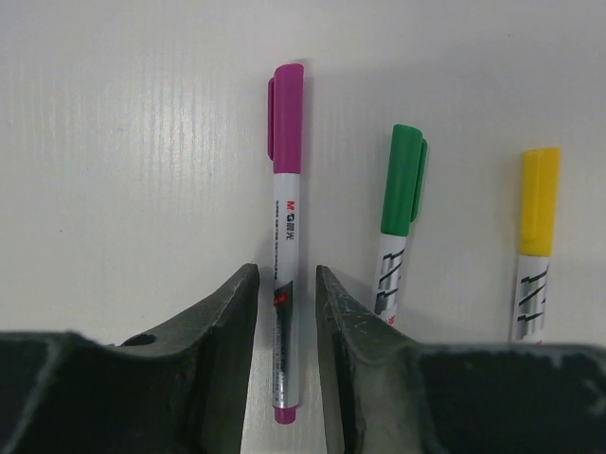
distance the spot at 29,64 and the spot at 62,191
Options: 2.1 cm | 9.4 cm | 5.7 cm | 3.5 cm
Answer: 5.7 cm
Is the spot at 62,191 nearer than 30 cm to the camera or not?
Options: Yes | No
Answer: Yes
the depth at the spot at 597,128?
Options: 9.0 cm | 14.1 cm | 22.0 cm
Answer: 14.1 cm
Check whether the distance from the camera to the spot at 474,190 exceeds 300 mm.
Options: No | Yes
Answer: No
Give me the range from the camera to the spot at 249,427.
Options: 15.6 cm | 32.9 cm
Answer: 15.6 cm
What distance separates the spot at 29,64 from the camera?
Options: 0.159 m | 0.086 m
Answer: 0.159 m
